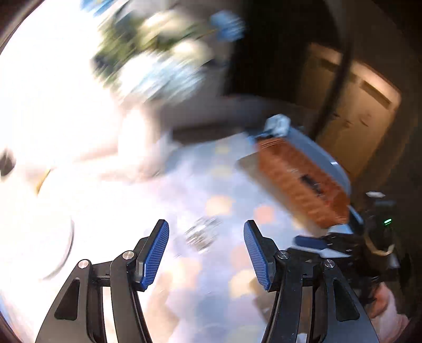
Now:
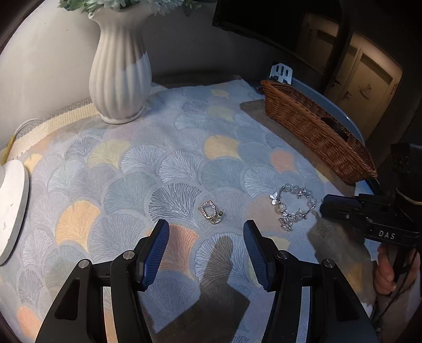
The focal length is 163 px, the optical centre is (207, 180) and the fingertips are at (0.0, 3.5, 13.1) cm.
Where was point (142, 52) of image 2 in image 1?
[162, 127]
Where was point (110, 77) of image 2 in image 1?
[135, 146]
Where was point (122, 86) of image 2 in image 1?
[145, 154]
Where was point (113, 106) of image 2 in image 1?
[137, 169]
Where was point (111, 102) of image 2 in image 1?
[136, 166]
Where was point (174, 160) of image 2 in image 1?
[182, 217]
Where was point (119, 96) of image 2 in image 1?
[142, 161]
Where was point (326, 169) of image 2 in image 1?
[303, 217]
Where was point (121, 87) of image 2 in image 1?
[144, 154]
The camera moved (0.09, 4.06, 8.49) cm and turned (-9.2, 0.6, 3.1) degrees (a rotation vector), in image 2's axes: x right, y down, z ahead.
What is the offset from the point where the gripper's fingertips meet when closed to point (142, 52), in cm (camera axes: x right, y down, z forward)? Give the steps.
Same point in image 1: (162, 127)
Lens distortion: too large to triangulate
Estimated depth ≈ 14.5 cm
Right of the camera ≈ -8.1 cm
Down from the camera ≈ -16.0 cm
Offset = (right, down, depth) - fingertips = (-8.1, -16.0, 14.5) - (0.0, 3.5, 13.1) = (-8.1, -19.5, 1.4) cm
If I closed now, would that point be between the fingertips? no
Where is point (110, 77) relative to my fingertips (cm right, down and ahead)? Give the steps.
Same point in image 1: (135, 146)
Lens distortion: too large to triangulate
Estimated depth ≈ 13.8 cm
Right of the camera ≈ -11.5 cm
Down from the camera ≈ -12.1 cm
Offset = (right, down, depth) - fingertips = (-11.5, -12.1, 13.8) - (0.0, 3.5, 13.1) = (-11.5, -15.6, 0.7) cm
If I closed now, would that point be between the fingertips? no
